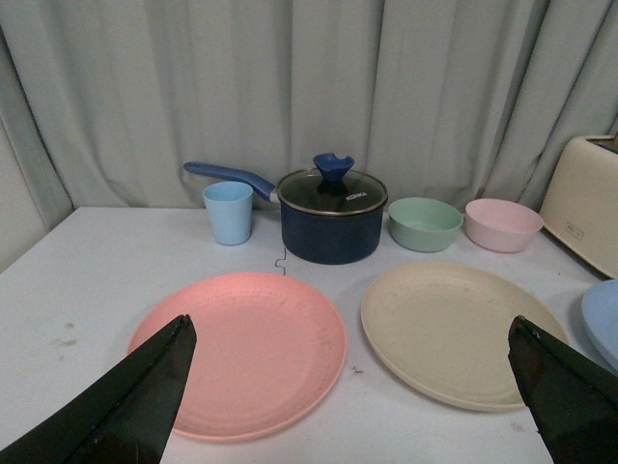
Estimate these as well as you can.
Operator: Of the pink plate near (268, 357) and the beige plate near (436, 318), which is nearer to your fingertips?
Robot: the pink plate
